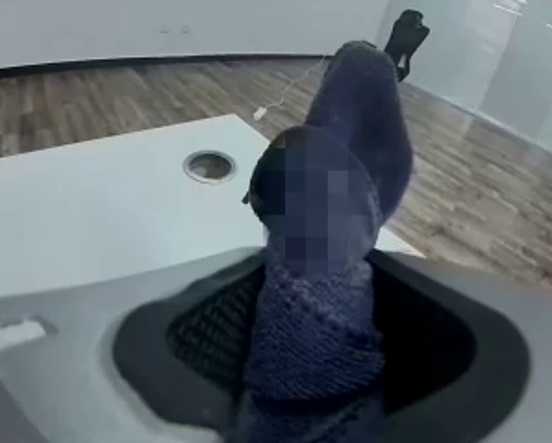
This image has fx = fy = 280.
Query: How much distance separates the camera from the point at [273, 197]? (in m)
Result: 0.09m.
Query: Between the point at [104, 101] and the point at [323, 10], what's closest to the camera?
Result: The point at [104, 101].
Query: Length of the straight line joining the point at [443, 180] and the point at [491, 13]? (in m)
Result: 2.89m.
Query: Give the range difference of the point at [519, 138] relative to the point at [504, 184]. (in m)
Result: 0.95m.
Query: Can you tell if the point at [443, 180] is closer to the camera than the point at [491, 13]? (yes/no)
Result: Yes.
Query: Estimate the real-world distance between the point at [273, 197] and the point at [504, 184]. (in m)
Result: 2.58m.
